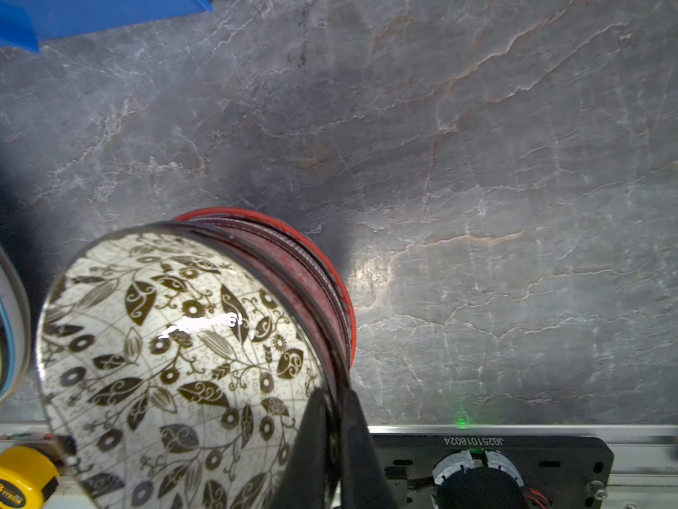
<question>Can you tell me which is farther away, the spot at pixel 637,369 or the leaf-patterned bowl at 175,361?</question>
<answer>spot at pixel 637,369</answer>
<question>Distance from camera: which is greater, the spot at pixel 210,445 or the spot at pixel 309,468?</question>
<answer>spot at pixel 210,445</answer>
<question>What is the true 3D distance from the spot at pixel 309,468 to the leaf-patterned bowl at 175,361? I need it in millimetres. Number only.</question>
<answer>110</answer>
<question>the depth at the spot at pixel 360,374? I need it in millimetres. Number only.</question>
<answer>216</answer>
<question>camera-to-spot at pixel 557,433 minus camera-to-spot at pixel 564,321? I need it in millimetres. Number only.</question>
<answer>31</answer>
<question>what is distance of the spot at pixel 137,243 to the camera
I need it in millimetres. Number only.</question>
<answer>99</answer>
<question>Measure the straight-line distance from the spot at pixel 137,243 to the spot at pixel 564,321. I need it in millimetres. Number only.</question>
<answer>245</answer>
